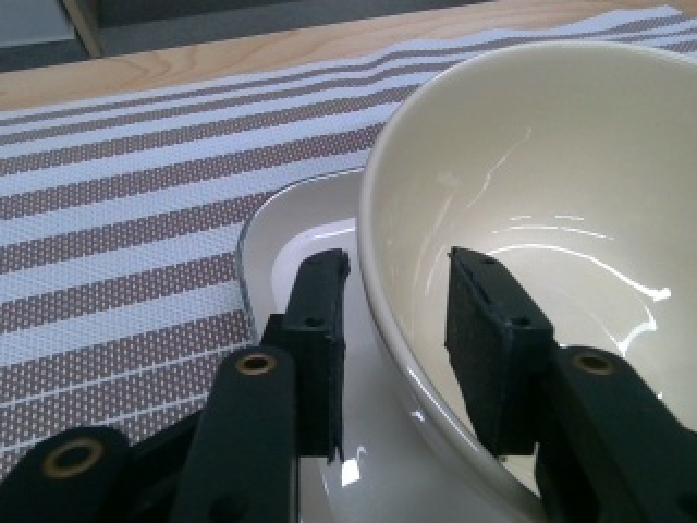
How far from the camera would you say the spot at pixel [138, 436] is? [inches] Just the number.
5.1
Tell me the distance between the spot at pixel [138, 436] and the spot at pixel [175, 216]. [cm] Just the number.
7.7
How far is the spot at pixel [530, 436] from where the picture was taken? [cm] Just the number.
7.3
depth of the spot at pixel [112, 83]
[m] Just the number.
0.239
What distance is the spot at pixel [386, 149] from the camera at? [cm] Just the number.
9.9
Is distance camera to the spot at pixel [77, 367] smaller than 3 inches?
no
